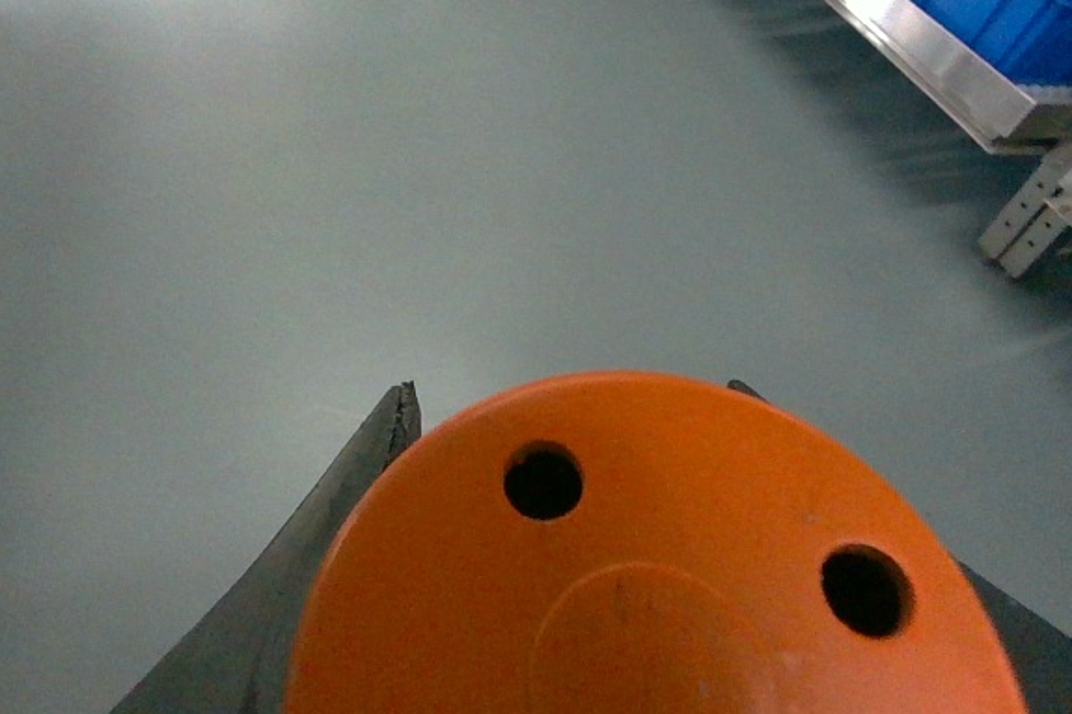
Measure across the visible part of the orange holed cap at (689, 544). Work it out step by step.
Real size ≈ 5.3 cm
Edge pixels: (334, 544), (938, 544)
Apparent size = 938 − 334 = 604 px
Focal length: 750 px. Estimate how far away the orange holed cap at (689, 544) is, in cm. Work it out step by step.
Distance from the camera = focal length × real size ÷ apparent size = 750 × 5.3 ÷ 604 = 6.6 cm
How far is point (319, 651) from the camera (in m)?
0.06
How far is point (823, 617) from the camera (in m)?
0.06
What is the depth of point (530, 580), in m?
0.06
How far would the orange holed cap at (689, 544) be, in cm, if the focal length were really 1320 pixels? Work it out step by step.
Distance from the camera = focal length × real size ÷ apparent size = 1320 × 5.3 ÷ 604 = 11.6 cm
